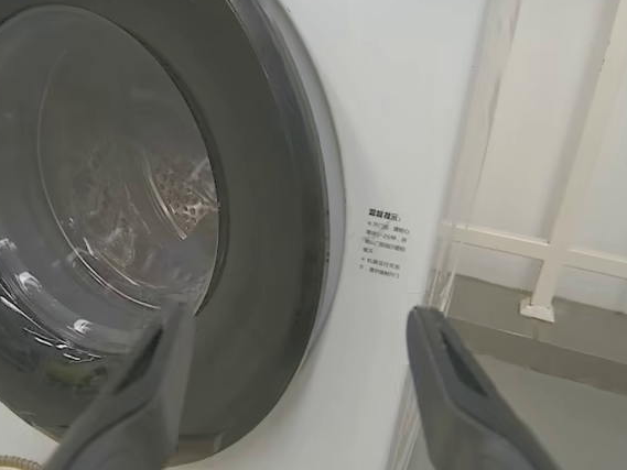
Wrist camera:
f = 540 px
The surface at 339,346 closer than 20 centimetres to the lens? No
How far from the camera would you say the surface at 6,164 is? Measure in cm. Roughly is fine. Write numbers in words. Fifty centimetres
How far are the surface at 557,399 and the surface at 607,429 from each other? Measure in cm. Roughly is fine. Write numbers in words. Nine centimetres
So how far away from us is the surface at 607,429 in this picture? Measure in cm. Roughly is fine. Write numbers in words. Ninety-four centimetres
Which sits further from the lens, the surface at 54,331 or the surface at 335,29? The surface at 54,331
I'd like to know which is nearer the camera: the surface at 557,399 or the surface at 334,455. The surface at 334,455
The surface at 339,346 and the surface at 334,455: distance? Measure in cm. Roughly is fine. Write numbers in words. Ten centimetres
